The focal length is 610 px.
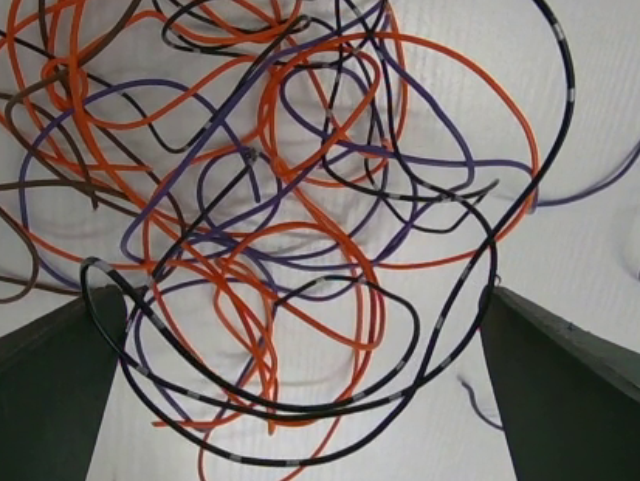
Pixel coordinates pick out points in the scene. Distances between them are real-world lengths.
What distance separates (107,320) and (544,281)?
0.197 m

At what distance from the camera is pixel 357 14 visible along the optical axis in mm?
206

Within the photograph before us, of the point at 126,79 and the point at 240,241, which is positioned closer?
the point at 126,79

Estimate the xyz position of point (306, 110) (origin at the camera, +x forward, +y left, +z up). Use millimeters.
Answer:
(216, 5, 46)

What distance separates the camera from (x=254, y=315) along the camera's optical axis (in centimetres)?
24.0

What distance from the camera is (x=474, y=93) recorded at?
0.228 metres

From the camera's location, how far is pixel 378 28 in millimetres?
210

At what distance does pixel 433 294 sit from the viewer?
0.257 meters

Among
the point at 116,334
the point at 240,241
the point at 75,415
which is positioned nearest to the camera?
the point at 75,415

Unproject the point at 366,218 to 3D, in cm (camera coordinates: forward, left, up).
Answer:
(23.7, -1.8, 0.9)

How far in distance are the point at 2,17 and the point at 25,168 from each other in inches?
1.89

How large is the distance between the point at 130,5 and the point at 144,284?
98mm

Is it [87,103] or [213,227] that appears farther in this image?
[213,227]

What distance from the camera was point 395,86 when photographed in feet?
0.721

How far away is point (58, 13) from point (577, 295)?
23.7 cm

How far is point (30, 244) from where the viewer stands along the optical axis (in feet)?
0.688

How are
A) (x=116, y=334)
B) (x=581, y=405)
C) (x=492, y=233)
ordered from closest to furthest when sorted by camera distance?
(x=581, y=405) < (x=116, y=334) < (x=492, y=233)

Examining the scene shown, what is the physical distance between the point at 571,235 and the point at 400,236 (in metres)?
0.080

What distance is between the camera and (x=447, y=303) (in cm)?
26.0

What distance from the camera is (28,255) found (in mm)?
213

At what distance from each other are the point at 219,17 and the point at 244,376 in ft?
0.456

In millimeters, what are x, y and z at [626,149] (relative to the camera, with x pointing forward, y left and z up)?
(252, -127, 37)

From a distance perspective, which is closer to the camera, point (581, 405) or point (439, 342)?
point (581, 405)
